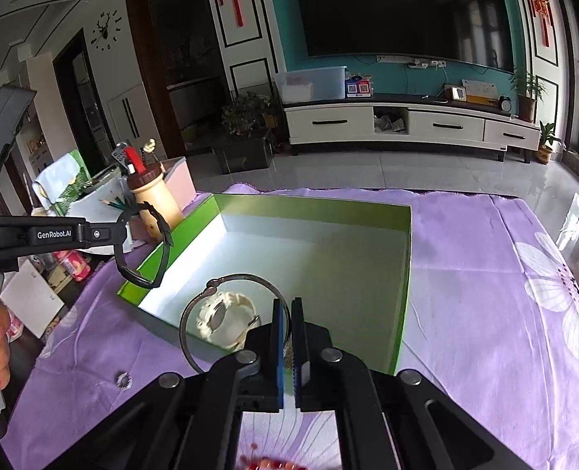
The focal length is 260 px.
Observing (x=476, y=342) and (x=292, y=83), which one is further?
(x=292, y=83)

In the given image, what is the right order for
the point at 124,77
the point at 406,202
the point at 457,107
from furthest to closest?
the point at 124,77 > the point at 457,107 > the point at 406,202

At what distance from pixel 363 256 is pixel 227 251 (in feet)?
0.637

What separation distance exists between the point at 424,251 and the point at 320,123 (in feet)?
5.065

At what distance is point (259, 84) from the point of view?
1.790m

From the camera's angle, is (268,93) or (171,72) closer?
(268,93)

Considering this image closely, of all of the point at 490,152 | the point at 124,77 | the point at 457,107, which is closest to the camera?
the point at 457,107

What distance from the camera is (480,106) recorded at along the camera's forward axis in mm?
1292

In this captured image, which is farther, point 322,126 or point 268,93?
point 268,93

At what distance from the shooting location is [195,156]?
2.396 meters

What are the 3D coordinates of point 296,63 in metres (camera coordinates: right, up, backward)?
(0.058, 1.331, -1.647)

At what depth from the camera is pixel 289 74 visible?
1.458 m

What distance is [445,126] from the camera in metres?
1.392

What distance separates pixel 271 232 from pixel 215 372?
0.305 m

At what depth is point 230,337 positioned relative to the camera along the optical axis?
0.821 feet

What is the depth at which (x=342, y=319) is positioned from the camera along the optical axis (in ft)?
0.810

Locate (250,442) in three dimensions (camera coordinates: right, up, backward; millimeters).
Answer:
(-33, -176, -162)

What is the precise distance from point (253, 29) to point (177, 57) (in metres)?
2.362

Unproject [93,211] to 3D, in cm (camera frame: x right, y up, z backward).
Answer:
(-40.1, 5.2, -40.6)

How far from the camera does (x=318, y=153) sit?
1.818 meters

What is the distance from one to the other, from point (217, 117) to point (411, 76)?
2.773 metres

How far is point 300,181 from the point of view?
152.1cm

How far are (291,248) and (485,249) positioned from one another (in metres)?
0.282
